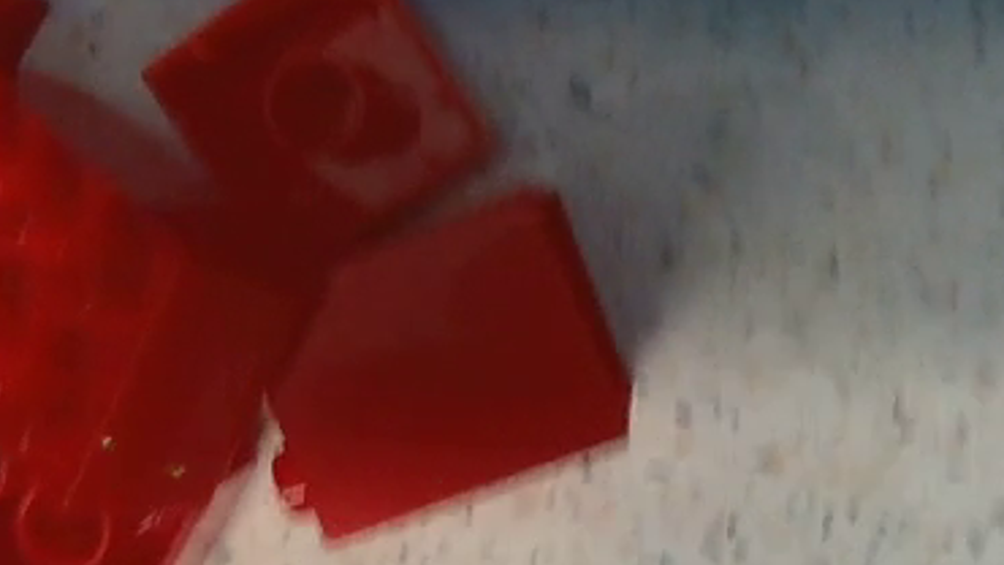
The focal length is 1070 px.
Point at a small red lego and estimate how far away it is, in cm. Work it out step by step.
Position in the image: (321, 104)
Endpoints: (213, 174), (431, 32)
Span in the image = √((431 − 213)² + (174 − 32)²) = 260 px
Real span ≈ 3.2 cm
Depth = focal length × real span ÷ span in the image = 1070 × 3.2 ÷ 260 = 13.2 cm
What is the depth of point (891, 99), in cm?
14.4
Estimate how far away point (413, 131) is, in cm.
12.9
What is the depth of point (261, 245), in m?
0.13
